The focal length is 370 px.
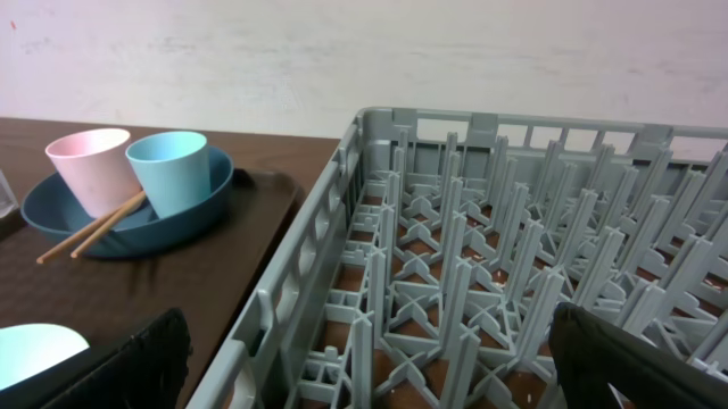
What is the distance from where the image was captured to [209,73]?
1.954 feet

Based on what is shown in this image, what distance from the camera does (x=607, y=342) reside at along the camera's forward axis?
0.237ft

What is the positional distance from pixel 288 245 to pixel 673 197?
15.31 inches

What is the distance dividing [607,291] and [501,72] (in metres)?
0.34

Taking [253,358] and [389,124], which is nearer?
[253,358]

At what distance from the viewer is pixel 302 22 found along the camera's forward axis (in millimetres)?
537

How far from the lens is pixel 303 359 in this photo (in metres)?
0.24

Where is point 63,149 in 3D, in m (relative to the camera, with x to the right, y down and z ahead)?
(-0.307, -0.055, 0.377)

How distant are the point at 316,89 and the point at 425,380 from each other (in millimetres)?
463

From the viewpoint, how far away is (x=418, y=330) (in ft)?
0.93

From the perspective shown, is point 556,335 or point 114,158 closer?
point 556,335

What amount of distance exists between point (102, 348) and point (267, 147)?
540 mm

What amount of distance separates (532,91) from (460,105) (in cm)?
10.4

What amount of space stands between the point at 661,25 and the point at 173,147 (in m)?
0.62

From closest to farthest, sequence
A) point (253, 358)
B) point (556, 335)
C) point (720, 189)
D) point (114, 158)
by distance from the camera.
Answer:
point (556, 335) < point (253, 358) < point (114, 158) < point (720, 189)

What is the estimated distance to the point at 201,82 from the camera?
1.986 ft

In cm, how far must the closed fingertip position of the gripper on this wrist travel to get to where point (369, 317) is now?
9.8

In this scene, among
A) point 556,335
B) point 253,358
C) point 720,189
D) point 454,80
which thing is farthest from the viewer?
point 454,80

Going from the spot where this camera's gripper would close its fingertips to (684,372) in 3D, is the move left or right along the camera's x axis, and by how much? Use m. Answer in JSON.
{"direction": "right", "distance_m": 0.054}

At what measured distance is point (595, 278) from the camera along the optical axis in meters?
0.28

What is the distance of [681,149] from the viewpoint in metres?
0.51

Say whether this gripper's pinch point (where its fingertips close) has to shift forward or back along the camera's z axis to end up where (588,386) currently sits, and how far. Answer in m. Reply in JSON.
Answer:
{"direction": "back", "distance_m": 0.020}

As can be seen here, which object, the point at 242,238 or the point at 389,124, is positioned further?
the point at 389,124

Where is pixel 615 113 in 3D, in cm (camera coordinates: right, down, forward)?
(37.1, -13.1, 53.2)

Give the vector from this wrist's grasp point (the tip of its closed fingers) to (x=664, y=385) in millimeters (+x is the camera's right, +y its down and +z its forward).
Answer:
(50, -5, -35)

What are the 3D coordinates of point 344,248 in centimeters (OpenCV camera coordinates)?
(-1.6, 4.4, 35.7)

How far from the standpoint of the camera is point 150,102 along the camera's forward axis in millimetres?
638
